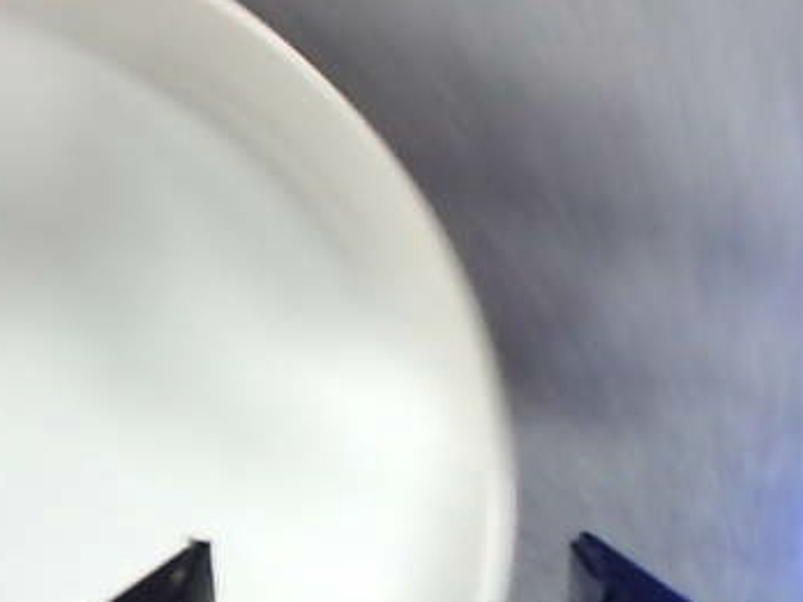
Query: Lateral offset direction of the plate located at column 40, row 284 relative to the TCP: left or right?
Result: left
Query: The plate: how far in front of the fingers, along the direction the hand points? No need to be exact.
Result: 9 centimeters
